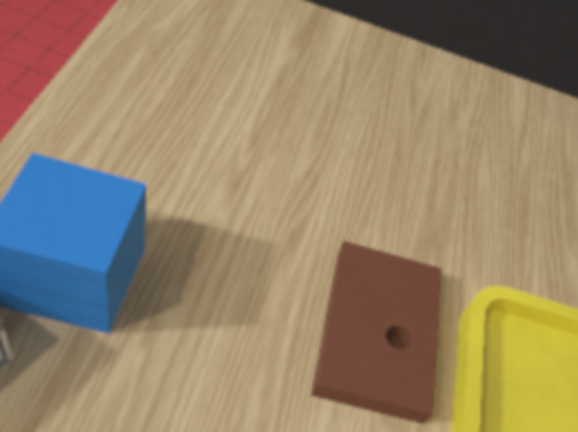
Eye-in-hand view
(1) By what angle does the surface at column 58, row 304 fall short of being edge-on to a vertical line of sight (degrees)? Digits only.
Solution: 0
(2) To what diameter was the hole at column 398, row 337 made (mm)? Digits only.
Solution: 11
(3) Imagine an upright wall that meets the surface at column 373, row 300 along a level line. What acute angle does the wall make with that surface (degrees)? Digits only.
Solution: 90
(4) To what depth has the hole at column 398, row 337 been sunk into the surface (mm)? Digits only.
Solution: 9
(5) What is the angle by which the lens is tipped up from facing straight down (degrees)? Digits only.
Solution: 41
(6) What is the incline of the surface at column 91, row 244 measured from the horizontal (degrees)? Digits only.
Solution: 0
